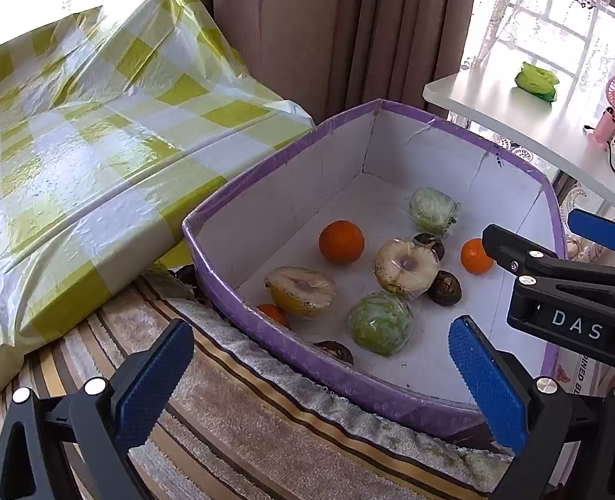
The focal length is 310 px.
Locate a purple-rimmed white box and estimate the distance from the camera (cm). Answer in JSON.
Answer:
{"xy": [271, 343], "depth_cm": 15.5}

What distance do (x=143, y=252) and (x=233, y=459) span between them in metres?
0.135

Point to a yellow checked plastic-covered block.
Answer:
(46, 163)

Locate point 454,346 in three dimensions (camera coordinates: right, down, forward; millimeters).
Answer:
(54, 36, 101)

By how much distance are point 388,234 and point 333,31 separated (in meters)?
0.707

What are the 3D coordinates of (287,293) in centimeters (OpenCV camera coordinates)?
(-1.7, 3.5, 24.6)

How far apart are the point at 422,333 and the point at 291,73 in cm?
70.3

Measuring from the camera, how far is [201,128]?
27.3cm

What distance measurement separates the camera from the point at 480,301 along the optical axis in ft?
0.964

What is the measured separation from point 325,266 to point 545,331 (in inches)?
9.40

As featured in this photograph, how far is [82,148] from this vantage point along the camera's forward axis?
24.4cm

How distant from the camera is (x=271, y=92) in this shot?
325 mm

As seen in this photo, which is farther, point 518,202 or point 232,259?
point 518,202

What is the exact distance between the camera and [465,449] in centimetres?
11.5

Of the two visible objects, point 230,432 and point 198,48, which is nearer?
point 230,432

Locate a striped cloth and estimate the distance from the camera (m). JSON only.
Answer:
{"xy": [271, 443], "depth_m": 0.107}

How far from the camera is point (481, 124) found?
1.185ft

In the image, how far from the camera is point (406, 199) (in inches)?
15.64

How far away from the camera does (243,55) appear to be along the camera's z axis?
1.389ft

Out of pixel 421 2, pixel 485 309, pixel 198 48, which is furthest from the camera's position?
pixel 421 2
